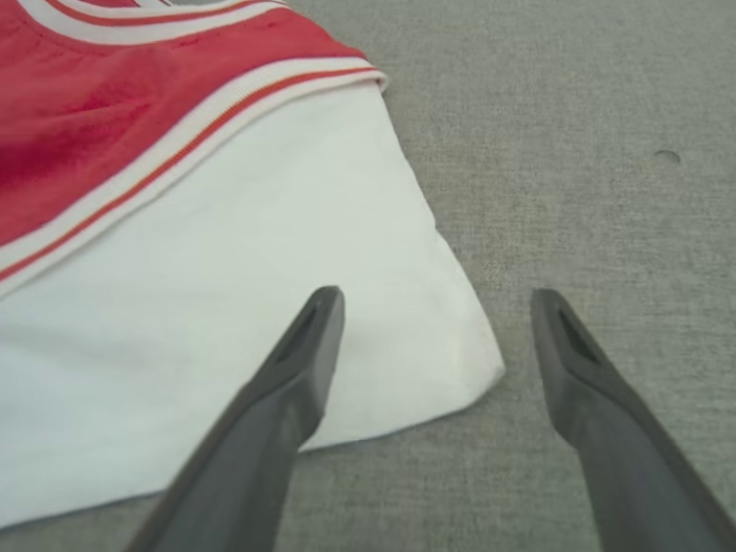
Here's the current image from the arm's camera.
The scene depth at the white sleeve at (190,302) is 129 mm.
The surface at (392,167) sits 148 mm from the camera.
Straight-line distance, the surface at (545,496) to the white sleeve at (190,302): 97 mm.
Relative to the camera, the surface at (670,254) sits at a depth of 121 mm.
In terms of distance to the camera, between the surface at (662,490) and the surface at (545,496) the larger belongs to the surface at (545,496).
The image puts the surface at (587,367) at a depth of 80 mm.
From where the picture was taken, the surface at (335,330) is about 100 mm away.
